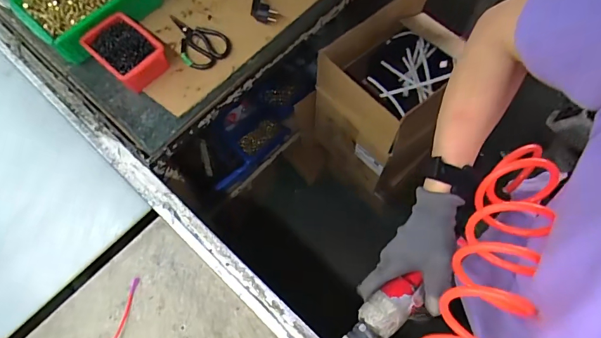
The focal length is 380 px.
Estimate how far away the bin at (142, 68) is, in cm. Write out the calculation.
Opposite edges: (98, 24), (158, 77)
Actual size: about 15.2 cm
Apparent size = sqrt((158 - 98)^2 + (77 - 24)^2) = 80 px
Distance = focal length * actual size / apparent size = 380 * 15.2 / 80 = 72.2 cm
